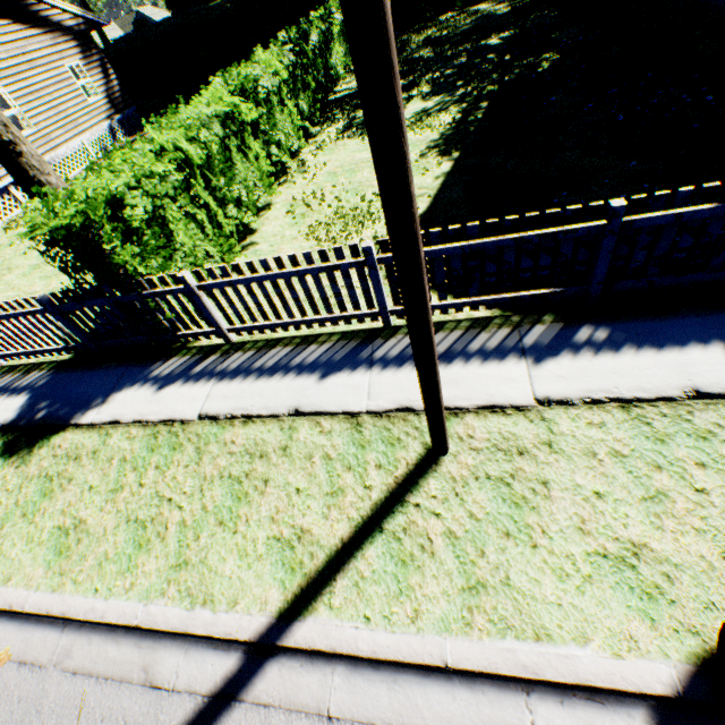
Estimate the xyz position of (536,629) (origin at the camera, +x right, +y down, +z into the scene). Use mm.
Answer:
(1207, 1851, 2516)

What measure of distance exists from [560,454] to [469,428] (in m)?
0.81

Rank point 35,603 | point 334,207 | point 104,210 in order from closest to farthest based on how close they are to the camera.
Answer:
point 35,603
point 104,210
point 334,207

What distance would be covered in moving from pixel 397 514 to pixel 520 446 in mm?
1308

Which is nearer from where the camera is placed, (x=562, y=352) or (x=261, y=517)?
(x=261, y=517)

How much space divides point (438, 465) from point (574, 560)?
1.24 meters

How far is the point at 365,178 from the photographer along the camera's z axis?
8.69 metres

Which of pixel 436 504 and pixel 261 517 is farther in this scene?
pixel 261 517

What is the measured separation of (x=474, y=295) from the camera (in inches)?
179

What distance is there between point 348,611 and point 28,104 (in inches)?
913

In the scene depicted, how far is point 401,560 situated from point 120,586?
269cm

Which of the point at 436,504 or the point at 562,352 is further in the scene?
the point at 562,352

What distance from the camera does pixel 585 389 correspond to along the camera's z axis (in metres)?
3.62

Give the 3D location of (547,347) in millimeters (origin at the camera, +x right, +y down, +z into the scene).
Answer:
(2076, -171, 4062)

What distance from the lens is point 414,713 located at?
2473mm

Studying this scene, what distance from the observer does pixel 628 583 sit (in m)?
2.56

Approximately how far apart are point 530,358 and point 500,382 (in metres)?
0.47

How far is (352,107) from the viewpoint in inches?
524

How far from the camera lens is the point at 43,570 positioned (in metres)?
3.74

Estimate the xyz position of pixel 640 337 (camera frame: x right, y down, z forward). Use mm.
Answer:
(2962, -271, 3861)

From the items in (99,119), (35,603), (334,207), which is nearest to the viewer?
(35,603)

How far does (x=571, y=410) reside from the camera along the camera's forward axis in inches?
138

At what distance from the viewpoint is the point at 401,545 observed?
3.07m
